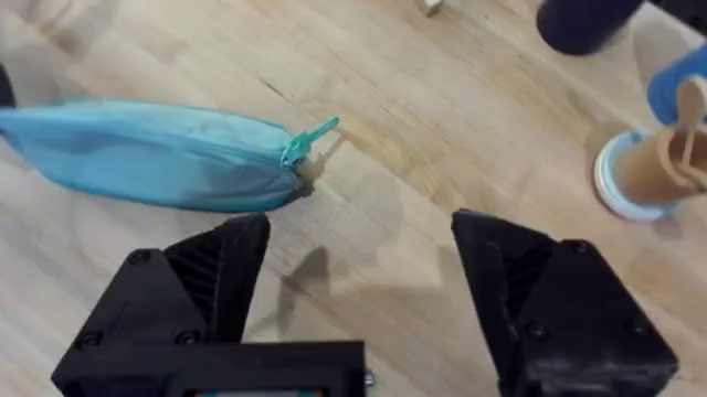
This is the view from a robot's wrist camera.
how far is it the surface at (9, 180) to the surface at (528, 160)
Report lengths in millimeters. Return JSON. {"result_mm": 473}
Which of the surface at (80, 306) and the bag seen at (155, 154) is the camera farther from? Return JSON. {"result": "surface at (80, 306)"}
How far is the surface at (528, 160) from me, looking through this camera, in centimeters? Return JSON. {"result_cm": 38}
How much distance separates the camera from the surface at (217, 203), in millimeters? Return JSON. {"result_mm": 337}
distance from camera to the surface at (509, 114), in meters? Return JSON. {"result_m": 0.39}
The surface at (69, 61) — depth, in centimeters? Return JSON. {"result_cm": 38}
